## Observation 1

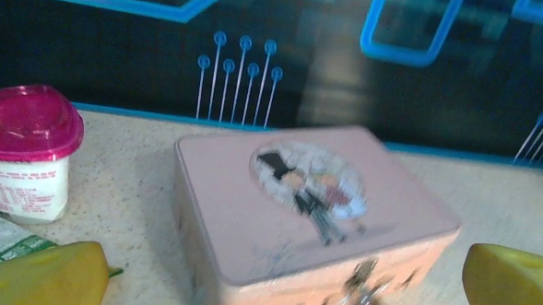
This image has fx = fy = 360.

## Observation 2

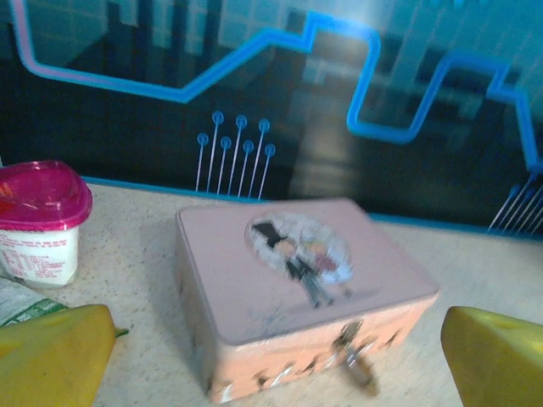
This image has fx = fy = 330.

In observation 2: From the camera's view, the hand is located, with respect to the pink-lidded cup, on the right.
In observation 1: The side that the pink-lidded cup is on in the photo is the left.
